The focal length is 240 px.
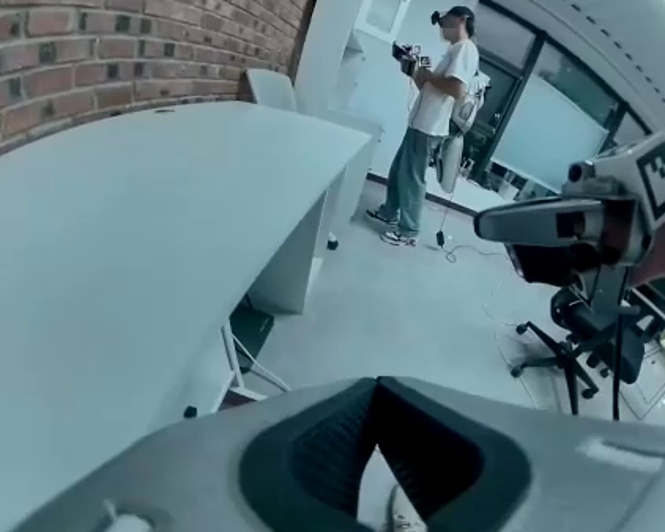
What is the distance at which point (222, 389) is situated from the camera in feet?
1.092

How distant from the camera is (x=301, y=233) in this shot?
801 millimetres

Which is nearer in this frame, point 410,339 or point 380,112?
point 410,339

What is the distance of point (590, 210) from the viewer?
111 millimetres

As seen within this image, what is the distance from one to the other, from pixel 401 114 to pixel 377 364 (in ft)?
8.271

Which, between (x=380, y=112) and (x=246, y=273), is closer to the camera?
(x=246, y=273)

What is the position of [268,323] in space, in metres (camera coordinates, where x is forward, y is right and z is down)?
(0.959, -0.260, 0.230)

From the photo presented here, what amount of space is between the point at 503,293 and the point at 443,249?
24.40 inches

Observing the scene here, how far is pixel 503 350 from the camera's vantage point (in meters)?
1.080

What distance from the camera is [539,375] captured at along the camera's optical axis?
3.143 feet

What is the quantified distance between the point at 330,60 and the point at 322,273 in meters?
1.237

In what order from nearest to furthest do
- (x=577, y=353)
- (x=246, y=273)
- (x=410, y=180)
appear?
(x=246, y=273) → (x=577, y=353) → (x=410, y=180)

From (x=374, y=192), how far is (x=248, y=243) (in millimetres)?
2522

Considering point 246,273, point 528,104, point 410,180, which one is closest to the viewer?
point 246,273

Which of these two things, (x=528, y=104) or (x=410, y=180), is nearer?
(x=410, y=180)

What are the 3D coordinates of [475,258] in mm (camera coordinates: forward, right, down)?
(1869, 1255, -65)

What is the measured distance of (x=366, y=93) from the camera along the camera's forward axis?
2.204 metres

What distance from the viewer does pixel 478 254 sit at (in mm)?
1965

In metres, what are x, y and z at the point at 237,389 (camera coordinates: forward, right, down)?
(0.405, -0.178, 0.221)

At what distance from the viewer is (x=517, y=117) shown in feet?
7.382

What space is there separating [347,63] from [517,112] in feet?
7.827

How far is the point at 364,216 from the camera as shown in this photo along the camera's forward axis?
201.4 centimetres

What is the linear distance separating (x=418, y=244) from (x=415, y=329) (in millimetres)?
914
